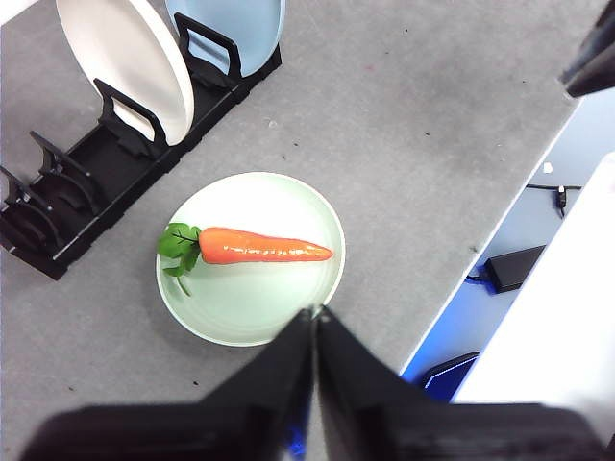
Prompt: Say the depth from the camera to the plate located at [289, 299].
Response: 46.2 cm

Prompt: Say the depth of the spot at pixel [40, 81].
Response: 63.2 cm

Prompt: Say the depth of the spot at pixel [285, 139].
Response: 55.7 cm

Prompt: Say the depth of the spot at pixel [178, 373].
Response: 43.9 cm

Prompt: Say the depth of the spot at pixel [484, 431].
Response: 5.3 cm

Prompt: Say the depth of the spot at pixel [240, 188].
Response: 50.8 cm

